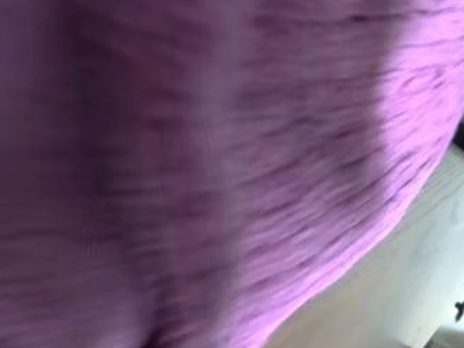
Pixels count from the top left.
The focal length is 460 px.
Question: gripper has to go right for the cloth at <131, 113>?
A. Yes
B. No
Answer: B

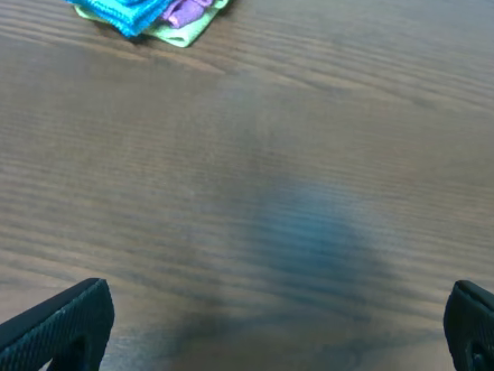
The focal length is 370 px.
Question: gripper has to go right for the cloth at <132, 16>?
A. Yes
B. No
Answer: B

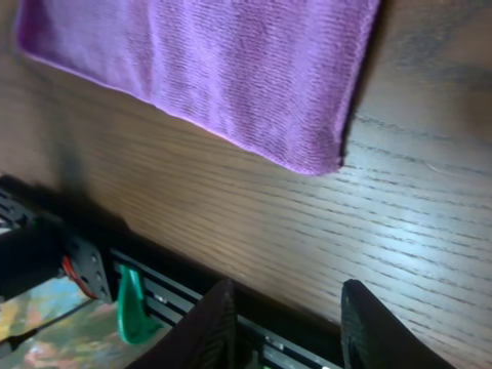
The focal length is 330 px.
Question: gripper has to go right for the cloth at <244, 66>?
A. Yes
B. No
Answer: B

